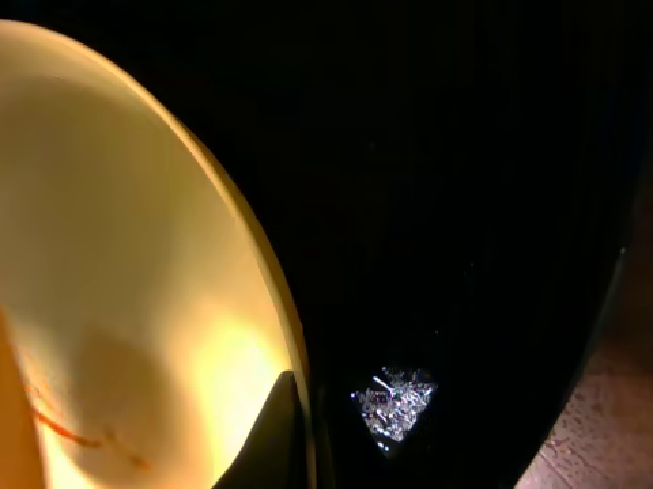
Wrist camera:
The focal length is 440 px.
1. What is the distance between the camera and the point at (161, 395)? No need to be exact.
about 13 centimeters
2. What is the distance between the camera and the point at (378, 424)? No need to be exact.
about 11 centimeters
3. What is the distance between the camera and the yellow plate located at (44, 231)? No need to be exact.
about 14 centimeters
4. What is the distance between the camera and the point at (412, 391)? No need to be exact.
about 11 centimeters
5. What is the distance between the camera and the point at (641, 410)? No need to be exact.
about 9 centimeters
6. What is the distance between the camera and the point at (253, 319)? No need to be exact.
about 11 centimeters
